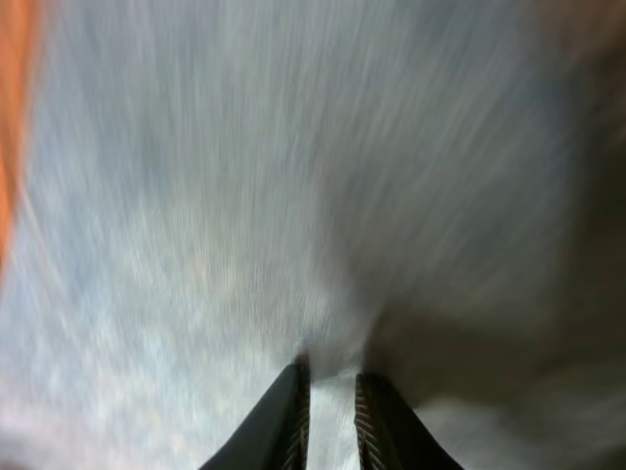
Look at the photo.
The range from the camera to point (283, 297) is 9.6 cm.
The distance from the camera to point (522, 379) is 7.4 cm.
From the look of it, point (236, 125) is 7.4 cm from the camera.
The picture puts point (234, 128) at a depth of 7.4 cm.
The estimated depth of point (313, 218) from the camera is 7.8 cm.
